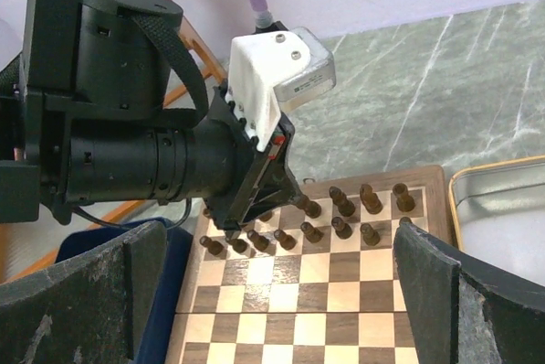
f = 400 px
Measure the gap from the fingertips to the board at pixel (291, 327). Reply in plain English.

The straight-line distance between the gripper tips and the board at pixel (291, 327) is 0.250 m.

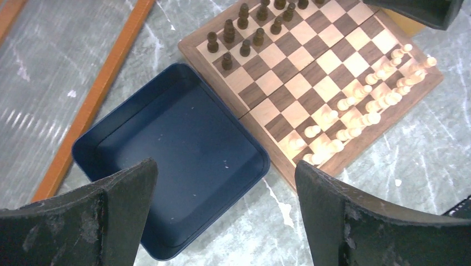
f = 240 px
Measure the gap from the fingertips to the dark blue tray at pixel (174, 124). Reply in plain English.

The straight-line distance between the gripper tips and the dark blue tray at pixel (174, 124) is 0.220 m.

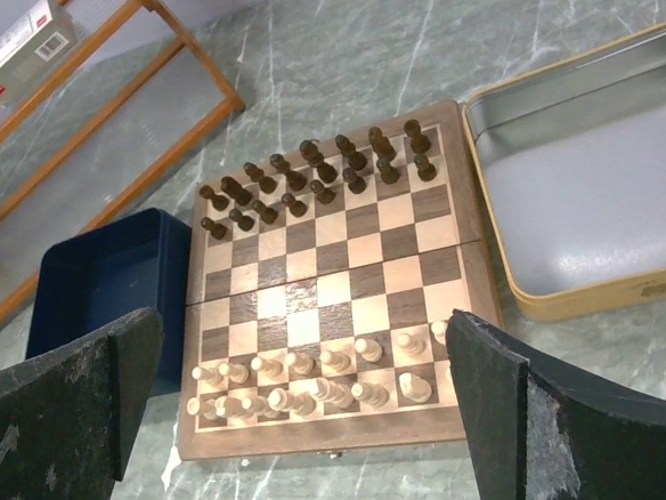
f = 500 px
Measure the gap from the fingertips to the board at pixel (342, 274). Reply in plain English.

The straight-line distance between the gripper tips and the board at pixel (342, 274) is 0.279 m.

